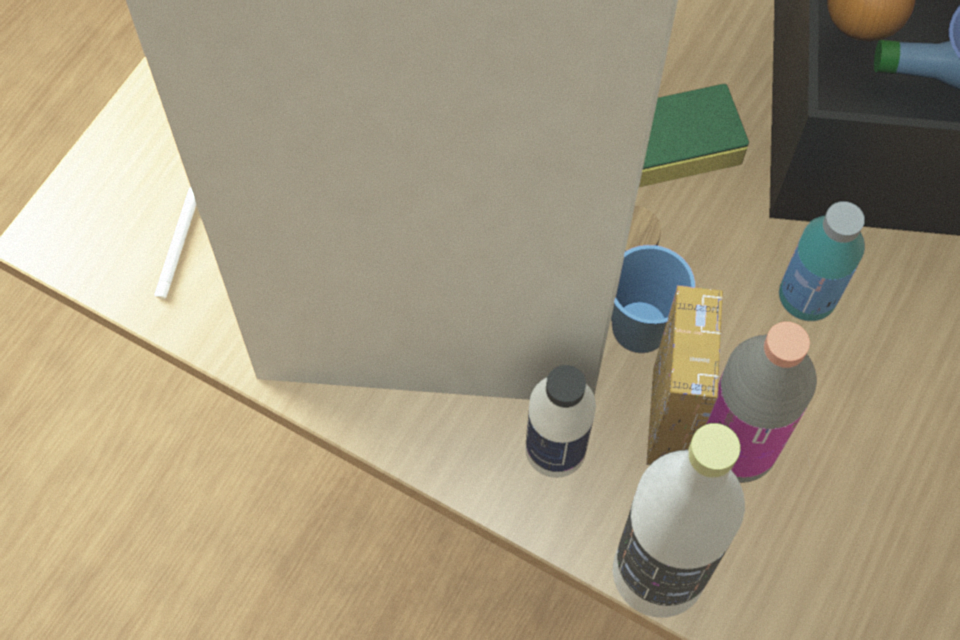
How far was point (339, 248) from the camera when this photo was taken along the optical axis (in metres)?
1.03

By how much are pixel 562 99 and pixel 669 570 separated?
0.39 m

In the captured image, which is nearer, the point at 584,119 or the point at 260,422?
the point at 584,119

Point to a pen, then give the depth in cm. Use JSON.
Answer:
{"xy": [176, 247], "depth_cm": 130.6}

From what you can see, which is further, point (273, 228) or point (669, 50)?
point (669, 50)

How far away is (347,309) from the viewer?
111.9 cm

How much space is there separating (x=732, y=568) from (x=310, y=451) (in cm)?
79.6

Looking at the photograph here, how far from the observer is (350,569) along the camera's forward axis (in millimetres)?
1809

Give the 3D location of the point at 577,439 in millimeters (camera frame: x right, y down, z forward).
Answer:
(76, 94, 1153)

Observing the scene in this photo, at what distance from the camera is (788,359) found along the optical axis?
1.04m

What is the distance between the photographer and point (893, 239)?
1325 millimetres

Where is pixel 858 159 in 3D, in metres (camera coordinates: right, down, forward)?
(0.316, -0.134, 1.229)

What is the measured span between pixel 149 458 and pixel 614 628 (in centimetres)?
62.1

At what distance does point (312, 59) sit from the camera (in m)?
0.82

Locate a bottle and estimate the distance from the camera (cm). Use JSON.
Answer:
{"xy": [765, 396], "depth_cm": 108.0}

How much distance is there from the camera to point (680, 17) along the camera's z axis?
142.5cm

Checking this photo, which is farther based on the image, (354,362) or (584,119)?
(354,362)

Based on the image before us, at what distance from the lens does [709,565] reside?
105.2cm

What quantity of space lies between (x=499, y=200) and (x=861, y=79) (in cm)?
58.6
